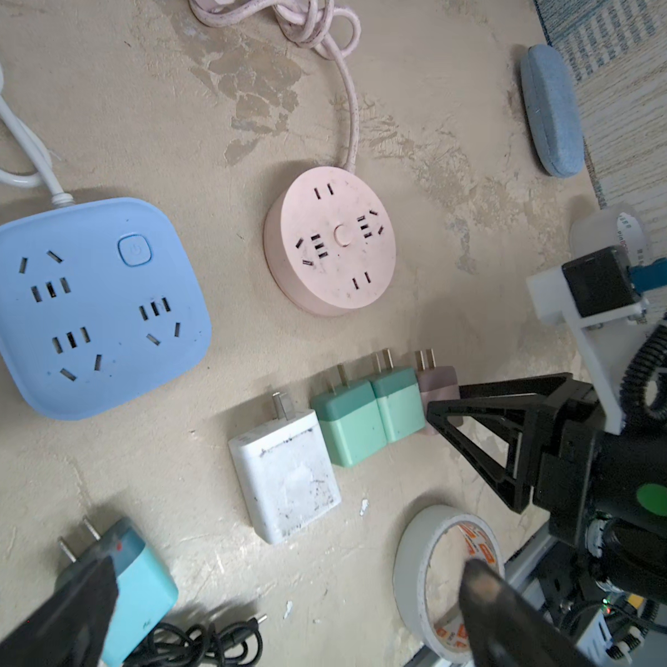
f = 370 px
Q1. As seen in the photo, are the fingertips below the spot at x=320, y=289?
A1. Yes.

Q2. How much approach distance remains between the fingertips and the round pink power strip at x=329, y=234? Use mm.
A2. 202 mm from the fingertips.

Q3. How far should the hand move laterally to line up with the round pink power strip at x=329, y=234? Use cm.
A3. About 3.3 cm to the right, I think.

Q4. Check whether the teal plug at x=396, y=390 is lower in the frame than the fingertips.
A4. No.

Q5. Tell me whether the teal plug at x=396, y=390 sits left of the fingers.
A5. No

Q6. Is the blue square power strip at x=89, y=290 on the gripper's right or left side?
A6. left

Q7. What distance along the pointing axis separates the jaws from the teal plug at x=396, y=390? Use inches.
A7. 6.3 in in the pointing direction.

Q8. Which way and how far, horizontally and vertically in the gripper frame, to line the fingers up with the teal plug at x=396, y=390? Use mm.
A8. Shift 82 mm to the right and 76 mm down.

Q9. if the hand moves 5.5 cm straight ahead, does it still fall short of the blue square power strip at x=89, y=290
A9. Yes

